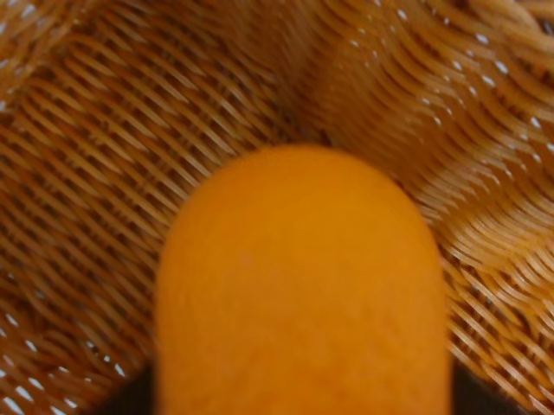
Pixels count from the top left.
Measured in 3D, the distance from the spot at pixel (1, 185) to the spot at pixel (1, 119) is 2.2 cm.
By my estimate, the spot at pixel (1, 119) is 17.4 cm from the camera.
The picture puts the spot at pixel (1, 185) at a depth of 17.6 cm.
